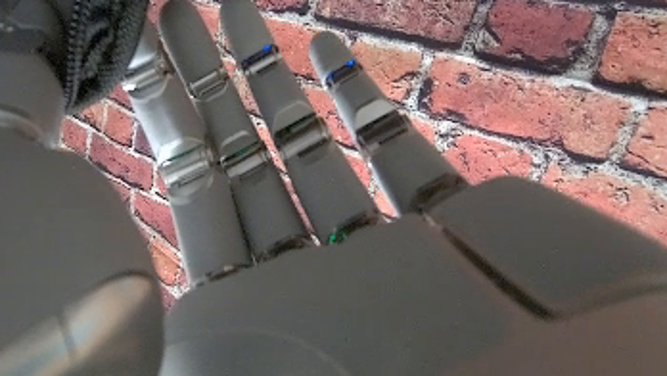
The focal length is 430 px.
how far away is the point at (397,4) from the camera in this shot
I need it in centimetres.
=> 50.9
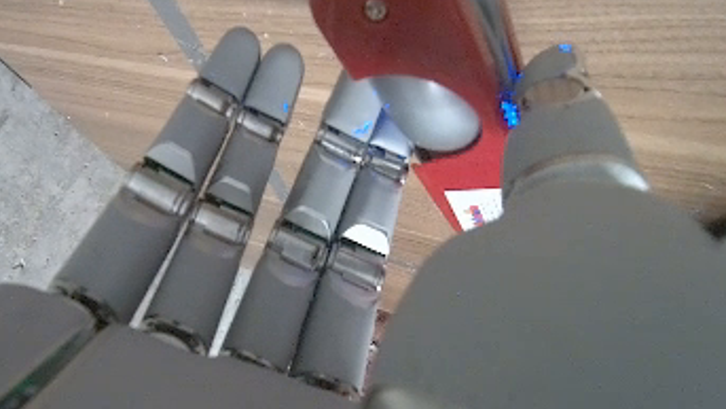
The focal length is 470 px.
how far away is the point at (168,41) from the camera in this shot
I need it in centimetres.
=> 26.8
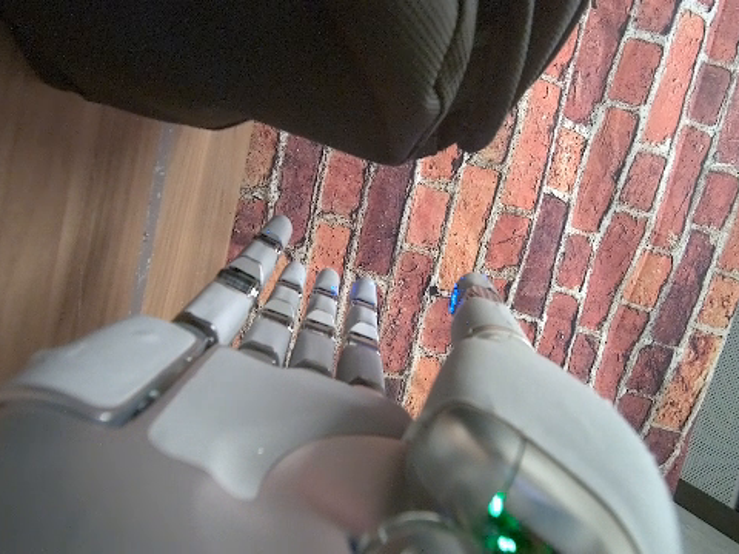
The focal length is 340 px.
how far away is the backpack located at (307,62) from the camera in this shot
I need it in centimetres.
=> 8.5
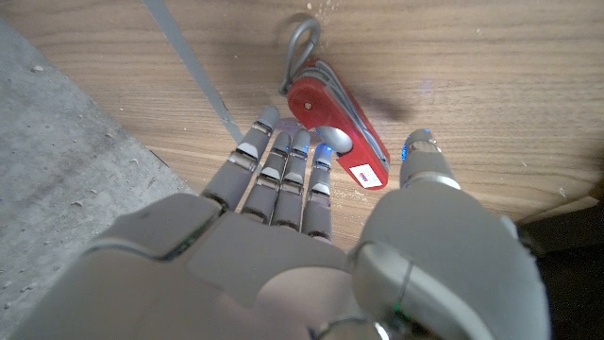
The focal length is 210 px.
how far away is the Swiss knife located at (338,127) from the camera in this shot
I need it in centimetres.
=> 14.4
